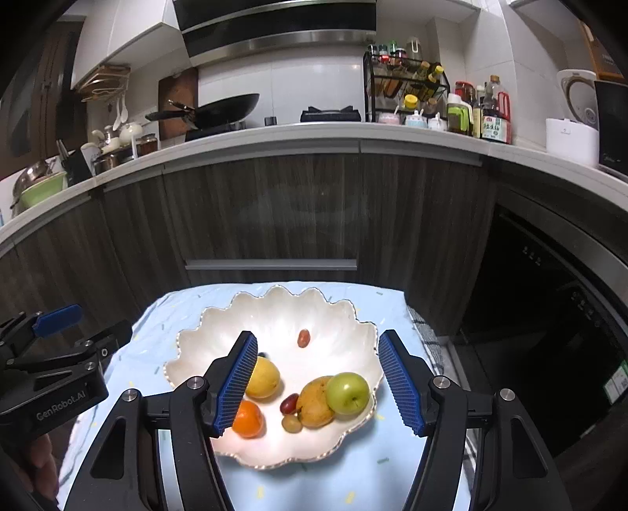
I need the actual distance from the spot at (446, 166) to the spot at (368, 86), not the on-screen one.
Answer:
I get 59.3 cm.
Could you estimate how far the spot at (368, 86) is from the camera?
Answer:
The spot at (368, 86) sits about 80.3 cm away.
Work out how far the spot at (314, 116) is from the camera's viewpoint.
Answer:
About 66.7 cm from the camera.
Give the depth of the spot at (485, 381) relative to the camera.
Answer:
Maybe 54.8 cm.
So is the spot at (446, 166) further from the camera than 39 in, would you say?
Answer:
No
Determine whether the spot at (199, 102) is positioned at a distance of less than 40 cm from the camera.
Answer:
No
